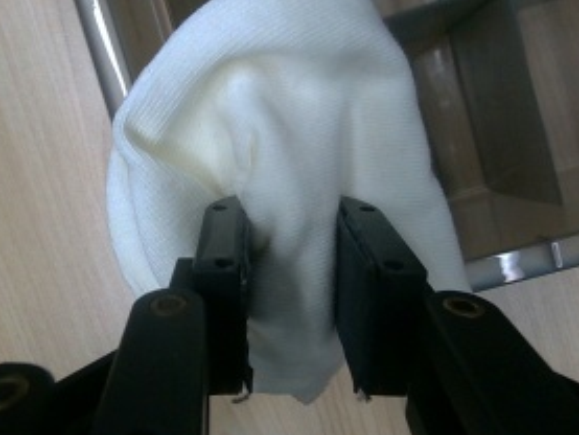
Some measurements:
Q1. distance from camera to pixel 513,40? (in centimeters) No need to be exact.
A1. The estimated depth of pixel 513,40 from the camera is 16 centimeters.

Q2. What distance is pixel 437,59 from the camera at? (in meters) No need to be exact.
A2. Pixel 437,59 lies at roughly 0.20 meters from the camera.

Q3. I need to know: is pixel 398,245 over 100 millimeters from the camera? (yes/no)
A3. no

